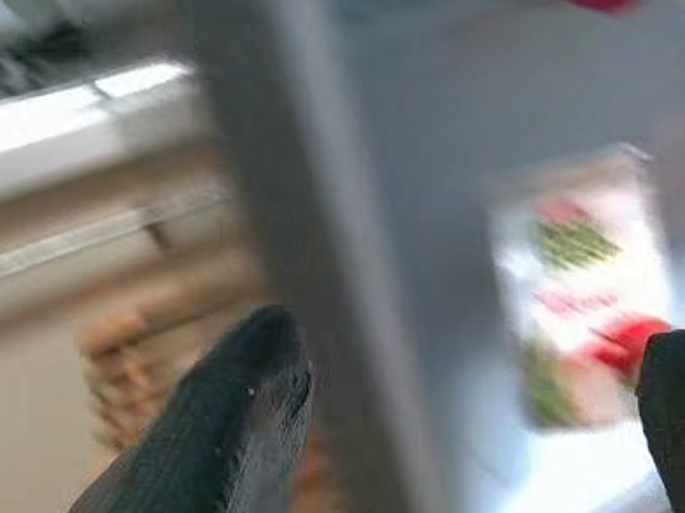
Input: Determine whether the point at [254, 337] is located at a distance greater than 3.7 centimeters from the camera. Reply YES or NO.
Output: YES
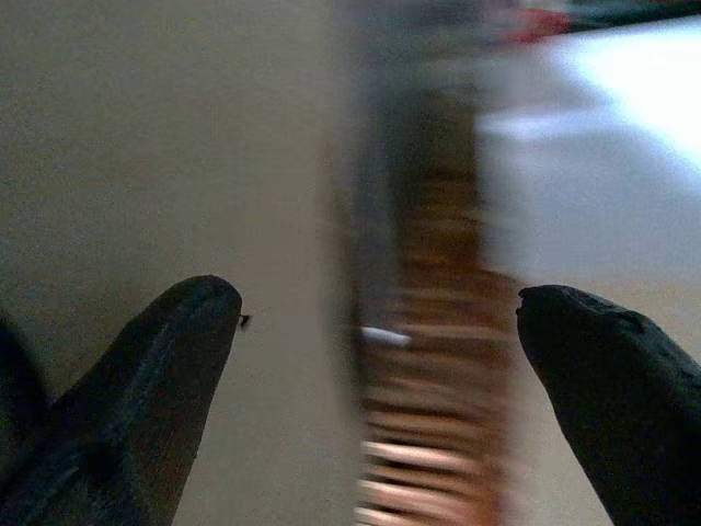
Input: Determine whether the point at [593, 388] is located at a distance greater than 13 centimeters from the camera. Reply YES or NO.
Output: NO
